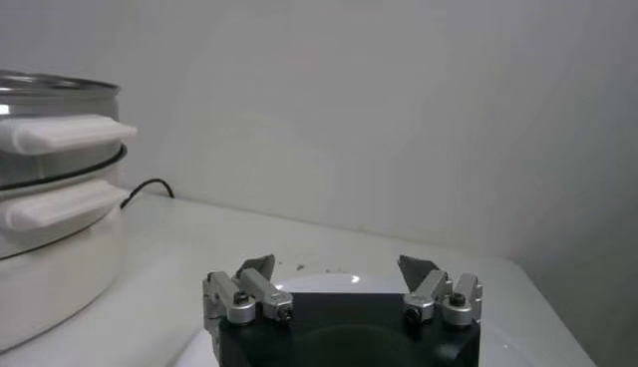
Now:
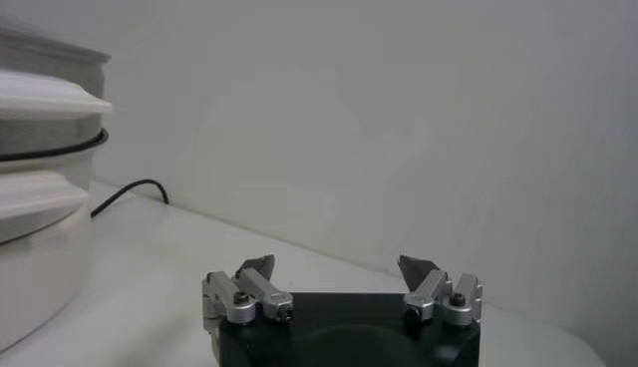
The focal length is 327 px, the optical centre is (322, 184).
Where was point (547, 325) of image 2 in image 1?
[494, 257]
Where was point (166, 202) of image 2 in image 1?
[172, 196]
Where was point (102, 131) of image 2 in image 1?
[121, 146]
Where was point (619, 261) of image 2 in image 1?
[542, 199]
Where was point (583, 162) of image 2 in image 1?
[506, 122]
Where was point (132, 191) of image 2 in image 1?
[141, 191]
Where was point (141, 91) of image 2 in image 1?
[135, 104]
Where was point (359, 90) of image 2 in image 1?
[320, 83]
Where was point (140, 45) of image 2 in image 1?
[128, 64]
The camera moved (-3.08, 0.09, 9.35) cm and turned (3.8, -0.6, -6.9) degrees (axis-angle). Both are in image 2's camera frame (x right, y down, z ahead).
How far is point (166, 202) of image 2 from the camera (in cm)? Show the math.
Same point in image 1: (172, 196)
Lens distortion: small
Corrected for the turn = (172, 196) rotated by (-3.8, 0.6, 6.9) degrees = (174, 200)
Shift in x = 174 - 166 = 8 px, too small to triangulate
Depth ~ 55.8 cm
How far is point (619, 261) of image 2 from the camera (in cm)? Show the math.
Same point in image 1: (542, 199)
Lens distortion: small
Corrected for the turn = (542, 199) rotated by (-3.8, 0.6, 6.9) degrees = (544, 248)
Shift in x = 544 - 619 = -75 px
Pixels from centre = 544 - 322 = 222 px
Depth = (focal length * move right - pixels from centre * move ahead) / shift = (327 * (-3.08) - 222 * 9.35) / (-75) = (-1007.16 - 2075.7) / (-75) = -3082.86 / (-75) = 41.1 cm
